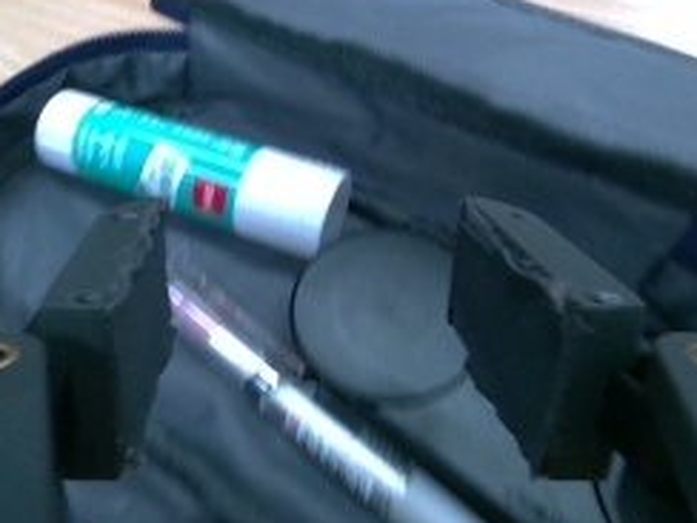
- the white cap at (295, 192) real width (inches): 1.2
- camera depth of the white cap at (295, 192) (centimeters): 16.6
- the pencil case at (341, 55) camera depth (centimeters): 17.0
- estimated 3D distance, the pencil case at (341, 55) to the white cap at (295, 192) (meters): 0.040
